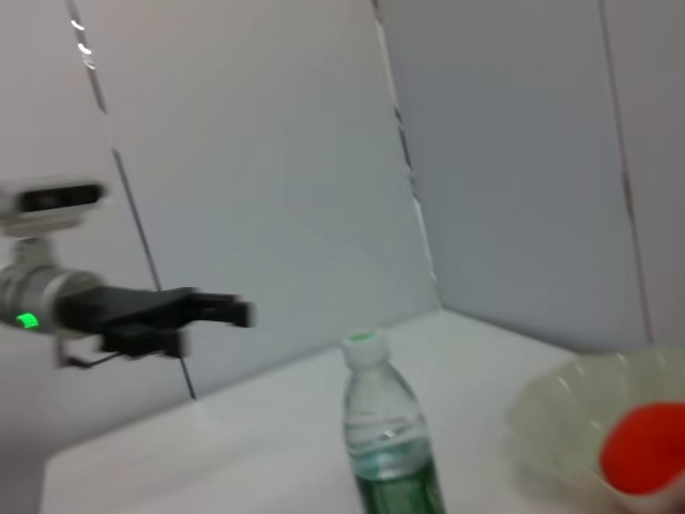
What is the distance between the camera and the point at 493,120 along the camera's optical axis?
2.574ft

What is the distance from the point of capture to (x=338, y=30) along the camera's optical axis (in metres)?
0.94

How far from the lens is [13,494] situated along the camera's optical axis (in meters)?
0.84

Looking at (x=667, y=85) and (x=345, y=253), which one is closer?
(x=667, y=85)

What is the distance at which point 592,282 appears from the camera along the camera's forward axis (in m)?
0.72

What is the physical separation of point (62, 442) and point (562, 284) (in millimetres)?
664

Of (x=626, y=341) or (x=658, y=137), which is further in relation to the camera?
(x=626, y=341)

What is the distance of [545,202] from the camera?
74.9 cm

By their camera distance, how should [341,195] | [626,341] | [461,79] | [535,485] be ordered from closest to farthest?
[535,485]
[626,341]
[461,79]
[341,195]

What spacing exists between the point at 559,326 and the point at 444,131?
300mm

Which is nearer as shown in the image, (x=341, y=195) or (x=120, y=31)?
(x=120, y=31)

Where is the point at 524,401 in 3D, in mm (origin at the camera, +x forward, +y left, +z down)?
(568, -153, 124)

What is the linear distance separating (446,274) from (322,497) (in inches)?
19.29

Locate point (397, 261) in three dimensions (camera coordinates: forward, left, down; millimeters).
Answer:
(1012, -75, 5)

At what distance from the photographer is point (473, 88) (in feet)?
2.63

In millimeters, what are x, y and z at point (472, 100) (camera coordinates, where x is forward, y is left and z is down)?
(810, -153, -197)

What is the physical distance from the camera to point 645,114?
1.928 feet

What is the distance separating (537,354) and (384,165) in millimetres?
370

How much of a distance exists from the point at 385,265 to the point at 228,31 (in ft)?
1.33

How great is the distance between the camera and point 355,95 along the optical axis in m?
0.96

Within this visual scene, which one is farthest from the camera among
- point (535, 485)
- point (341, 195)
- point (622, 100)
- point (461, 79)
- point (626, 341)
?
point (341, 195)

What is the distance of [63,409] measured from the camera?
847mm

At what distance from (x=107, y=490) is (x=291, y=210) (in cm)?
43.3
